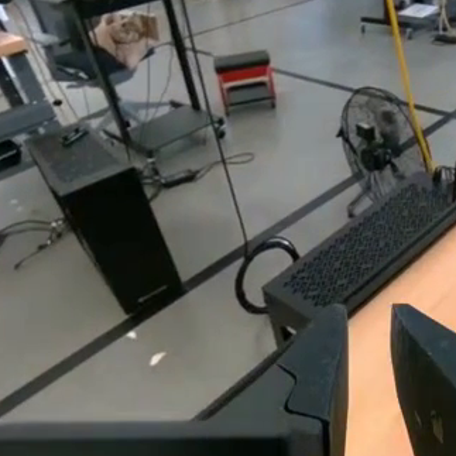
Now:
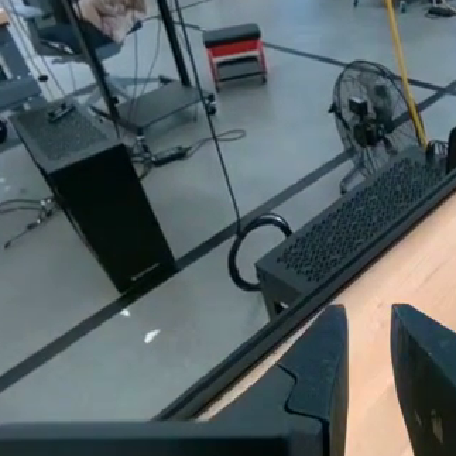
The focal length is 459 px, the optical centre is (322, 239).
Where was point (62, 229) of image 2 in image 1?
[72, 250]
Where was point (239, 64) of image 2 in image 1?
[248, 89]
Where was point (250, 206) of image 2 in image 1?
[258, 229]
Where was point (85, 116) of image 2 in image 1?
[97, 140]
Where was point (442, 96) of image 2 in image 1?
[448, 121]
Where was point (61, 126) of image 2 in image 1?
[74, 149]
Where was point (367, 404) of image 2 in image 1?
[374, 434]
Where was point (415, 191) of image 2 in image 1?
[422, 216]
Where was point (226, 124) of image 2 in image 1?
[235, 148]
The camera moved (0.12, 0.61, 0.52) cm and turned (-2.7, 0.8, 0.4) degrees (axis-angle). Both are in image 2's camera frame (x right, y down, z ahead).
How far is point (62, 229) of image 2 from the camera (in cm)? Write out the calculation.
In image 1: (72, 250)
Lens distortion: small
With the camera's turn undone = (72, 250) rotated by (2.7, -0.8, -0.4) degrees = (64, 230)
Parallax in x = 64 - 62 = 2 px, too small to triangulate
Depth ≈ 215.7 cm
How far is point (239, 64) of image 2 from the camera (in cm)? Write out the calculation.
In image 1: (248, 89)
Lens distortion: small
With the camera's turn undone = (248, 89) rotated by (2.7, -0.8, -0.4) degrees = (239, 65)
Parallax in y = 65 - 64 = 1 px, too small to triangulate
Depth ≈ 324.2 cm
